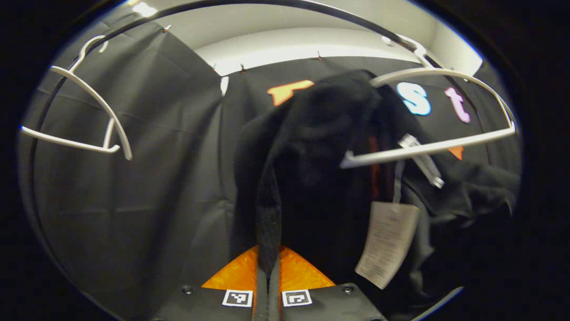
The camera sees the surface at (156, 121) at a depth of 53.9 cm.
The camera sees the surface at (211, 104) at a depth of 89.5 cm.
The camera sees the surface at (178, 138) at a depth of 65.2 cm.
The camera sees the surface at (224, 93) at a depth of 103.5 cm.
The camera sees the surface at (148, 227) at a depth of 43.5 cm.
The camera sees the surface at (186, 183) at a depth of 66.3 cm.
